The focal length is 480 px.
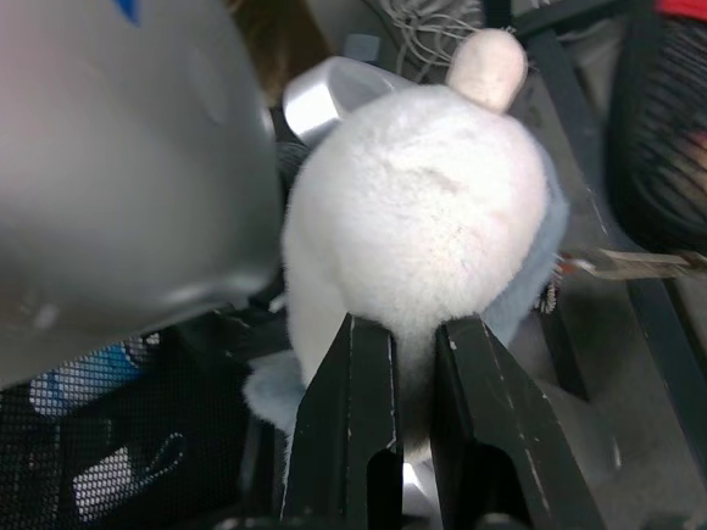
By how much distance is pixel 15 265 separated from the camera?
97 mm

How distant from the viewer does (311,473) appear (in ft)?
0.198

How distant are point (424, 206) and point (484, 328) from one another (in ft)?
0.076

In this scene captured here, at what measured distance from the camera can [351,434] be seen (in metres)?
0.062

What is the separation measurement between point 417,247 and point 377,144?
22mm

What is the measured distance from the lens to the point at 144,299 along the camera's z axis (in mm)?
129

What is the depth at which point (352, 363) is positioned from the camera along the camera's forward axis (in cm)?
7.2

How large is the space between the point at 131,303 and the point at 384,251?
0.259 feet

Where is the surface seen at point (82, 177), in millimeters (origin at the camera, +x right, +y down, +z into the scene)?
(-59, -19, 103)

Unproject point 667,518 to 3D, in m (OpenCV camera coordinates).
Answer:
(0.035, 0.028, 0.054)

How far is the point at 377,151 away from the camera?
89 millimetres

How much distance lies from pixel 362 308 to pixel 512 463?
0.109 feet

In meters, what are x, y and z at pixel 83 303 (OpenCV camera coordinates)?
(-0.064, 0.009, 0.113)

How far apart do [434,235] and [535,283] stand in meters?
0.064

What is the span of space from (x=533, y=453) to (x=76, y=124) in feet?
0.347

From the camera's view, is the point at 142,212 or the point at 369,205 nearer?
the point at 369,205

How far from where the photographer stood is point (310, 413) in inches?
2.68

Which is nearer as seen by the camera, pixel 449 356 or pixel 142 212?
pixel 449 356

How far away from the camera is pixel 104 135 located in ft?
0.346

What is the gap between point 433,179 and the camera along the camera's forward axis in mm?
87

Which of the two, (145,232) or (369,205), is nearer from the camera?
(369,205)
